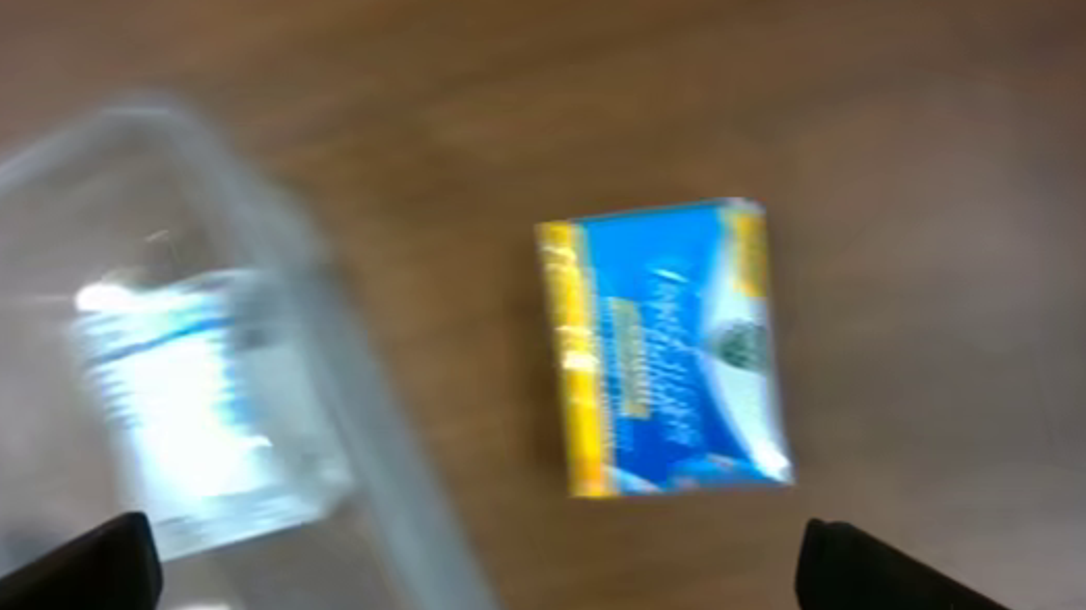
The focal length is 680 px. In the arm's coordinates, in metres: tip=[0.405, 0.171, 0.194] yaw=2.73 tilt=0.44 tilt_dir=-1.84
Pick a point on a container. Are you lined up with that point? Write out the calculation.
Container: pixel (322, 581)
Spot straight below the gripper: (526, 384)
Error right in the image ~ -0.093 m
Error up in the image ~ -0.093 m
Image right, in the arm's axes = (cos(yaw), sin(yaw)) = (cos(2.73), sin(2.73)) = (-0.916, 0.400)
Image up, in the arm's axes = (-sin(yaw), cos(yaw)) = (-0.400, -0.916)
Move = error right * image right + error up * image up = -0.093 * (-0.916, 0.400) + (-0.093) * (-0.400, -0.916) = (0.122, 0.048) m
New position = tip + move = (0.405, 0.171) + (0.122, 0.048) = (0.527, 0.219) m
Distance to move = sqrt(0.122**2 + 0.048**2) = 0.131 m
Lined up (within 0.02 m)? 0.131 >= 0.02, so no
